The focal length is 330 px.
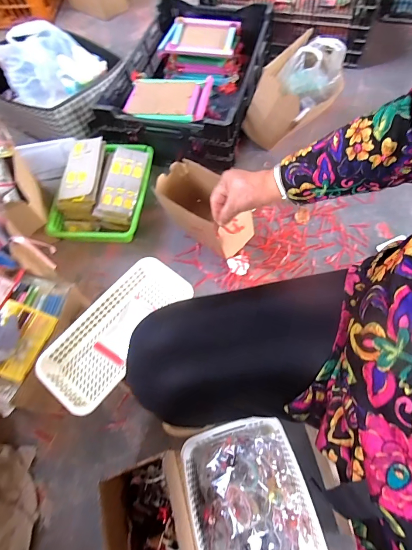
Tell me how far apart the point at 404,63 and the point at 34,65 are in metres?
1.316

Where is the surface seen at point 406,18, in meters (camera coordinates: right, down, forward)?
(0.830, -1.058, 1.300)

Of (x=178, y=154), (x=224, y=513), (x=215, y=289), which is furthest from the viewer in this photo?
(x=178, y=154)

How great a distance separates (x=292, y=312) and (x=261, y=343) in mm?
52

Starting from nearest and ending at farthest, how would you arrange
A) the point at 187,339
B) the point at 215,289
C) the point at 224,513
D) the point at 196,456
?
the point at 187,339, the point at 224,513, the point at 196,456, the point at 215,289

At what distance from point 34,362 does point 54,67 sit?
0.955 metres

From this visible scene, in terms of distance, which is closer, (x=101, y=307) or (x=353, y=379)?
(x=353, y=379)

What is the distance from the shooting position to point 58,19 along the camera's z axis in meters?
1.663

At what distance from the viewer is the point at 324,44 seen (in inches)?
31.77

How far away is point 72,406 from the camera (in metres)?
0.527

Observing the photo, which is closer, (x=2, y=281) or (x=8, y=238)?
(x=2, y=281)

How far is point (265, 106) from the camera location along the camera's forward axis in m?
0.928

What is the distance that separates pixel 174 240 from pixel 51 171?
1.584ft

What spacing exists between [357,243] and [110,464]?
0.782 metres

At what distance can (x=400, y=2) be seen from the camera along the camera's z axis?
1.261 meters

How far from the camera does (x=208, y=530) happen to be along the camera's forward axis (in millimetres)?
592

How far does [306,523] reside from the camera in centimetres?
57.4

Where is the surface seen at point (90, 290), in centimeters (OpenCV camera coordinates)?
(-29.9, 4.0, 89.7)

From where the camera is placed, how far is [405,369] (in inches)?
7.78

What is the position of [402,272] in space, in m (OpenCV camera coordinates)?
(0.128, -0.002, 0.210)

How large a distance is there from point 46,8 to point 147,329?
189.0 centimetres

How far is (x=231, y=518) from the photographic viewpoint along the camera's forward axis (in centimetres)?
57.4

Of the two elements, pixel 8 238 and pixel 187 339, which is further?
pixel 8 238
